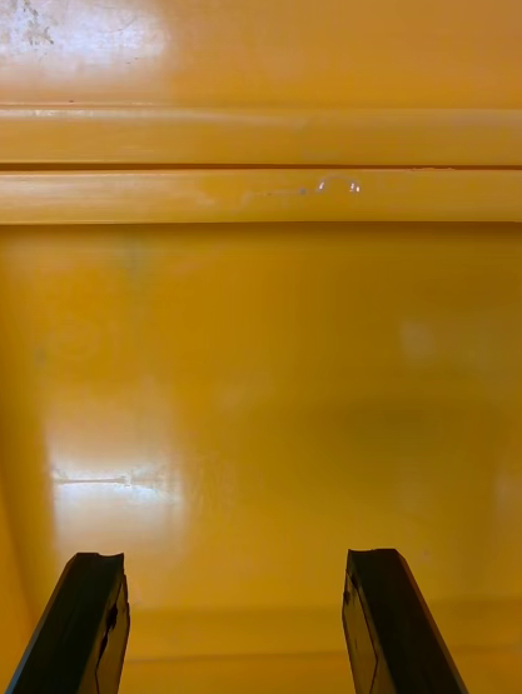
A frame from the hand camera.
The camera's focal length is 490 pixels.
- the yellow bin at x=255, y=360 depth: 23 cm
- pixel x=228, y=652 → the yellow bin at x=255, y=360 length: 19 cm
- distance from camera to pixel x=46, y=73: 18 cm
